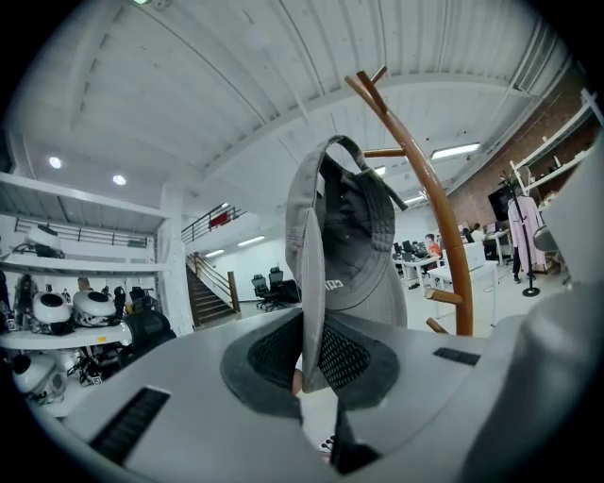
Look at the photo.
The camera is separated from the point at (x=363, y=124) by 152 centimetres.
The 3D distance between the cap seen at (x=351, y=247) and the point at (x=397, y=129) comes to 26 centimetres.
Judging by eye, the point at (x=397, y=129) is 20 centimetres from the camera.
Given the point at (x=282, y=183) and the cap seen at (x=351, y=247), the farther one from the lens is the point at (x=282, y=183).
Measured point to point, the point at (x=351, y=191) and the point at (x=344, y=232) are 6 centimetres apart.
Looking at the point at (x=194, y=143) and the point at (x=344, y=232), the camera sits closer to the point at (x=344, y=232).
The range from the camera to the point at (x=351, y=191) is 17 centimetres.
